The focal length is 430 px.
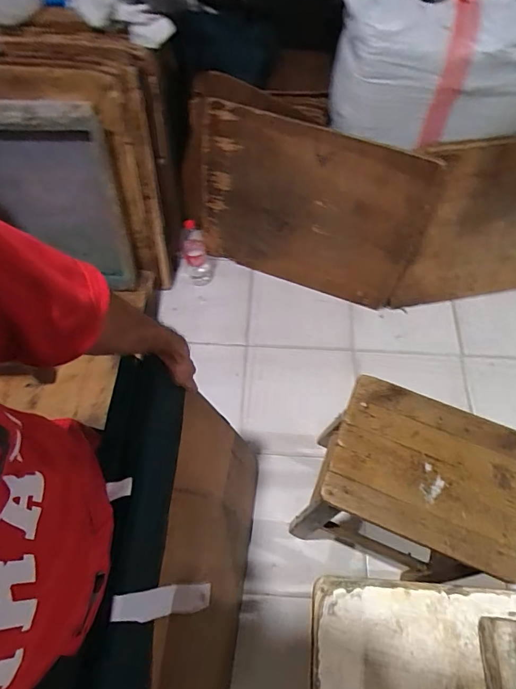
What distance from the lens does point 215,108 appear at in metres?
1.411

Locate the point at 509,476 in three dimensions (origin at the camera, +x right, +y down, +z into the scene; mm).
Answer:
(506, 266, 866)

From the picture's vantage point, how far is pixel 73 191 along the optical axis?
52.25 inches

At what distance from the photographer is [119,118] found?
1.207m

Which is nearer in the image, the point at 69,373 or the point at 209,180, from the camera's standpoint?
the point at 69,373

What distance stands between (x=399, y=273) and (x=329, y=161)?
0.499 m

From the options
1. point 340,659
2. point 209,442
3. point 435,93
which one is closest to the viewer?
point 340,659

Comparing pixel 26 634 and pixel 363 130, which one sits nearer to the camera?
pixel 26 634

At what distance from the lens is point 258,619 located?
1217 mm

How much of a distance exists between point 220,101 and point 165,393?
43.17 inches

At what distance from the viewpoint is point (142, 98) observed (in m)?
1.216

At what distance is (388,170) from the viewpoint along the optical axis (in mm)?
1343

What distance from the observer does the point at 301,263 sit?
5.563ft

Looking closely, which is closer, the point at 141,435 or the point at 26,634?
the point at 26,634

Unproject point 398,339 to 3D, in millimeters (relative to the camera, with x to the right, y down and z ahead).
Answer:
(545, -18, 1665)

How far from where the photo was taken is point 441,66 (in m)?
1.105

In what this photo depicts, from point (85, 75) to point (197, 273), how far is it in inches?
30.59

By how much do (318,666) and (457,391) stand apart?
1227mm

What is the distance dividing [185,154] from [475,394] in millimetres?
1389

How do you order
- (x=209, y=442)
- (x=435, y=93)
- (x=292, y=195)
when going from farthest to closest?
(x=292, y=195) → (x=435, y=93) → (x=209, y=442)

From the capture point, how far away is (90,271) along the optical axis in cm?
45.8

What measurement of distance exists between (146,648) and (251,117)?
1390 millimetres

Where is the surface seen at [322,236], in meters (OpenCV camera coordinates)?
(0.239, -0.405, 1.595)
